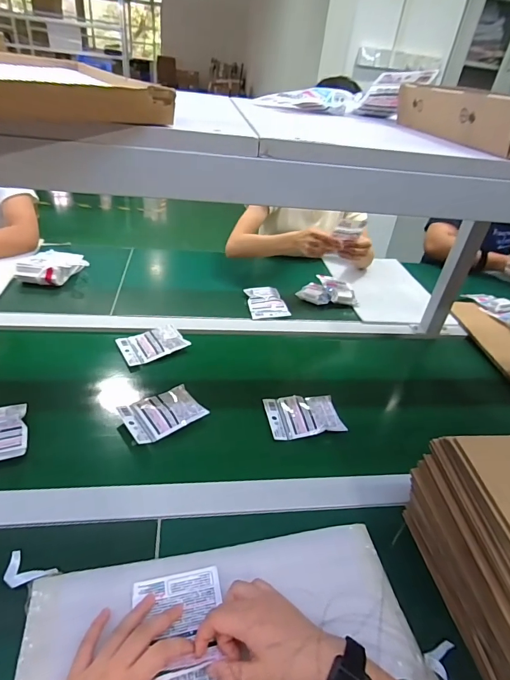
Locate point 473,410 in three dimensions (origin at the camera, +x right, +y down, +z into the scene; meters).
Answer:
(0.464, 0.149, 0.833)

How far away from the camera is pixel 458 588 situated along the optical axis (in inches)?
17.72

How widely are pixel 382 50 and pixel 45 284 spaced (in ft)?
7.09

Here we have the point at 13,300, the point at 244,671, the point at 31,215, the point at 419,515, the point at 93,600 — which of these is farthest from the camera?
the point at 31,215

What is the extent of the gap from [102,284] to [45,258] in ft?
0.53

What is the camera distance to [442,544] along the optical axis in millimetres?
471

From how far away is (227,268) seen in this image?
1.34 metres

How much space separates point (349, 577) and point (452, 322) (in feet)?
2.48

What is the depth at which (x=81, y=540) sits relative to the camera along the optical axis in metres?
0.50

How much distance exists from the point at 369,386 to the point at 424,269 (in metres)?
0.44

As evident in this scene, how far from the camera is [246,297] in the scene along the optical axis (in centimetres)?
102.8

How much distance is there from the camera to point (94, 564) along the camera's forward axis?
1.590 ft

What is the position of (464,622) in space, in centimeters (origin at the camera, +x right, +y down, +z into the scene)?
(23.8, 32.2, 44.6)

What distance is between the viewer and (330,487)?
63.6 cm

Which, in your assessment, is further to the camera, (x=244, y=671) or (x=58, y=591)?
(x=58, y=591)

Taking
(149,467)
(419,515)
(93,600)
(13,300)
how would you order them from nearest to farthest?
(93,600), (419,515), (149,467), (13,300)

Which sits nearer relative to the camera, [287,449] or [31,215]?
[287,449]

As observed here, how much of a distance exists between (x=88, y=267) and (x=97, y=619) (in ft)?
2.95

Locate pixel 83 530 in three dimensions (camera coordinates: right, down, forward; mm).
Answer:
(-222, 247, 508)

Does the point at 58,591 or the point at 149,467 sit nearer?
the point at 58,591

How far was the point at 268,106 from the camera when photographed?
1.810 ft

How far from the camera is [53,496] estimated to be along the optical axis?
62.4cm

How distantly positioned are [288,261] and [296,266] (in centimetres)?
4.7
